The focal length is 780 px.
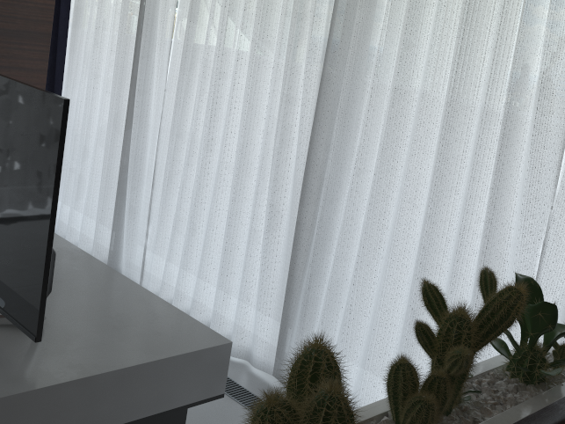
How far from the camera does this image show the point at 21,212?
7.53 feet

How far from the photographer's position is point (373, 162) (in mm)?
3085

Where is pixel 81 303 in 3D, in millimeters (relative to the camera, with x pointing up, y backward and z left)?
(-320, -2794, 708)

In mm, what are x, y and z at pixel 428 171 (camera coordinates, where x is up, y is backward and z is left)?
(150, -2904, -548)

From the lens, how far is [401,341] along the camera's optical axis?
2.97 metres

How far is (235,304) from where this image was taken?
376cm

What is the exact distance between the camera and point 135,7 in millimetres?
4200

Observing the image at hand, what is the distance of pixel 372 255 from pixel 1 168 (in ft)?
4.67

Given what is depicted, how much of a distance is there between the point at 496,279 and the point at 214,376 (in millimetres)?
1474

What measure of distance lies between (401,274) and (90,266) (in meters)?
1.23

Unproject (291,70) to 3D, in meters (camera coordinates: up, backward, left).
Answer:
(0.61, -3.33, -0.04)

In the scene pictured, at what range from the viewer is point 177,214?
13.1ft

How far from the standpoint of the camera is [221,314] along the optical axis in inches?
149

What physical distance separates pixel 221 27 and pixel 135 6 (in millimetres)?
821

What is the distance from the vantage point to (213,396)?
8.83 ft

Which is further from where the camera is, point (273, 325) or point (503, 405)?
point (273, 325)

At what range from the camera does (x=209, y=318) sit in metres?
3.91

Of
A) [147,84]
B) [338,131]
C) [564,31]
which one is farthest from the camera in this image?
[147,84]

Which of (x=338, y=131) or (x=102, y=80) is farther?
(x=102, y=80)

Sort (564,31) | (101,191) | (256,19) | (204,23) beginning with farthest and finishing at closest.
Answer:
1. (101,191)
2. (204,23)
3. (256,19)
4. (564,31)

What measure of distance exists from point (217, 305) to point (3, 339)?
1.44 meters

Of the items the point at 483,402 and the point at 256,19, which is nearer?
the point at 483,402

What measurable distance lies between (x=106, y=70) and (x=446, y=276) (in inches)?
96.2
